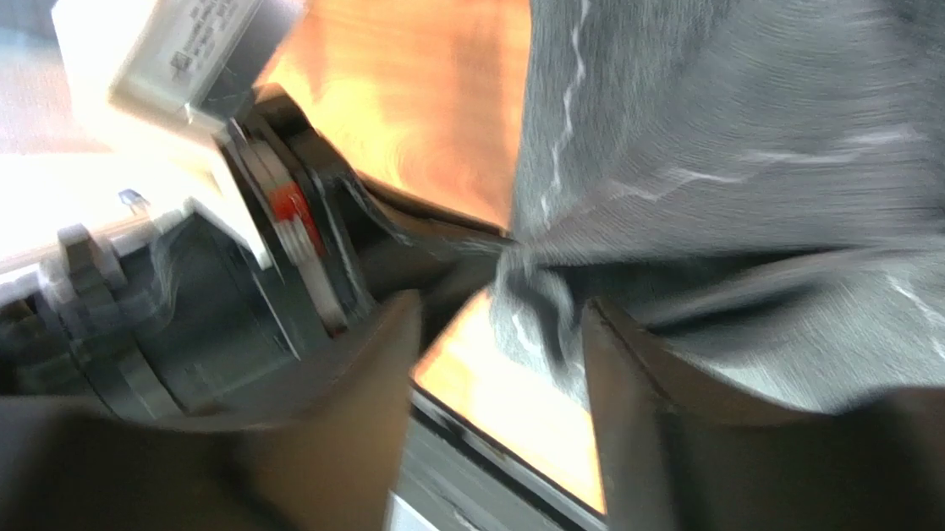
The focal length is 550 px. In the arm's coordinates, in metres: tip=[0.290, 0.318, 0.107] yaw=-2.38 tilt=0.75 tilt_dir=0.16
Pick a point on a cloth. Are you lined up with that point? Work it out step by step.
Cloth: pixel (782, 172)
Spot straight below the gripper: (634, 201)
Offset right in the picture ≈ 0.048 m
Offset up in the picture ≈ 0.023 m
Picture right, in the arm's axes = (cos(yaw), sin(yaw)) = (cos(-2.38), sin(-2.38)) = (-0.724, -0.690)
Picture up, in the arm's axes = (-sin(yaw), cos(yaw)) = (0.690, -0.724)
Move = offset right × picture right + offset up × picture up = 0.048 × (-0.724, -0.690) + 0.023 × (0.690, -0.724) = (-0.019, -0.050) m
New position = tip + move = (0.290, 0.318) + (-0.019, -0.050) = (0.271, 0.268) m
Distance to move = √((-0.019)² + (-0.050)²) = 0.053 m
Lined up (within 0.02 m)? 0.053 ≥ 0.02, so no
